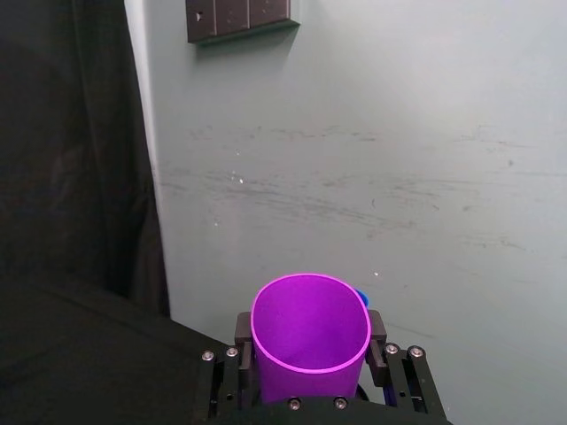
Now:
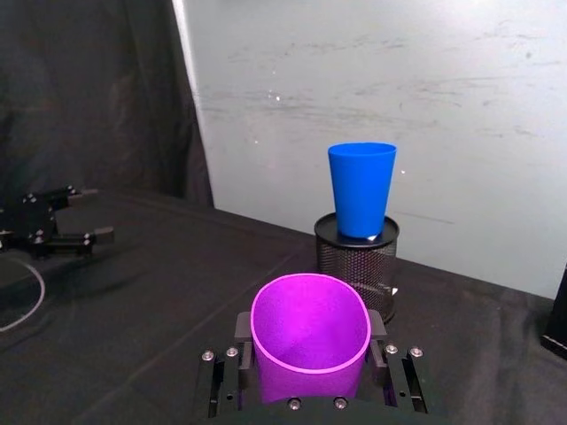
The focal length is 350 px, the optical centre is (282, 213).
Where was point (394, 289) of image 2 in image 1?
out of view
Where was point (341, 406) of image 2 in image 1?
on the gripper
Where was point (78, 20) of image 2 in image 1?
[21, 88]
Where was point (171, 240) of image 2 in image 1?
[83, 367]
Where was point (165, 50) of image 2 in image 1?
[123, 122]
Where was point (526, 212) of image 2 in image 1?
[518, 333]
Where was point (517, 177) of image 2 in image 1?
[506, 293]
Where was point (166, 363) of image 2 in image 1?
out of view
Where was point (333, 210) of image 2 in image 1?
hidden
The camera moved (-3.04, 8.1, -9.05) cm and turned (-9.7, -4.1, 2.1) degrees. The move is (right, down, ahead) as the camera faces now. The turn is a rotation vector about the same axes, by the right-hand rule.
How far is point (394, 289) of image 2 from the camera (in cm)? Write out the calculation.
Same point in image 1: out of view, so can't triangulate
Depth by eye ~ 41.5 cm
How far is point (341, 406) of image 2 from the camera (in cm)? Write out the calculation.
Same point in image 1: it moves with the camera, so can't triangulate
Depth by eye ~ 10.2 cm
